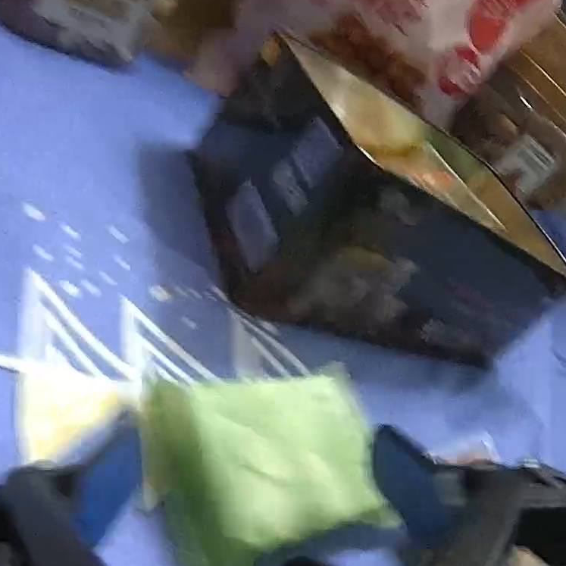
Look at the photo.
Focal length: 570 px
### To pick up the green packet, how wide is it across? Report lengths in cm. Leave out the unit.
5.2

### checking depth order, the box at (x=349, y=218) or the green packet nearer the camera?
green packet

### dist the box at (x=349, y=218) to the green packet at (x=252, y=467)? Report lengths in cm. Leave out the unit.
10.1

